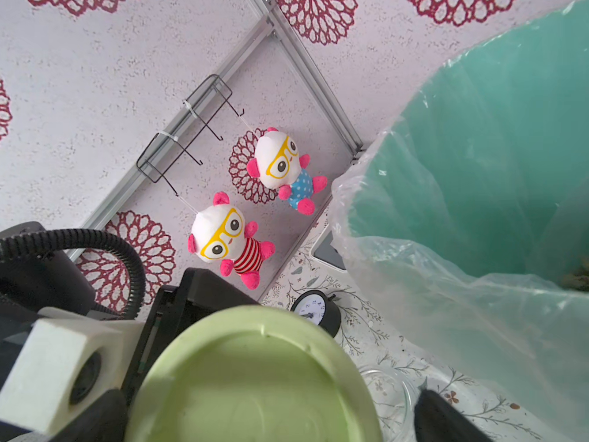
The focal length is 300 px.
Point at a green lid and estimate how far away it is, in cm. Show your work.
Pixel: (253, 415)
Edge pixels: (130, 408), (374, 408)
Apparent size = 374 - 130 = 244 px
Actual size ≈ 7.0 cm
Depth = focal length × actual size / apparent size = 300 × 7.0 / 244 = 8.6 cm
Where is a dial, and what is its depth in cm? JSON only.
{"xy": [312, 301], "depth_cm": 53.4}
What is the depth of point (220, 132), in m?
0.668
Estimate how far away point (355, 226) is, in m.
0.220
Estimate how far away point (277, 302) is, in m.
0.658
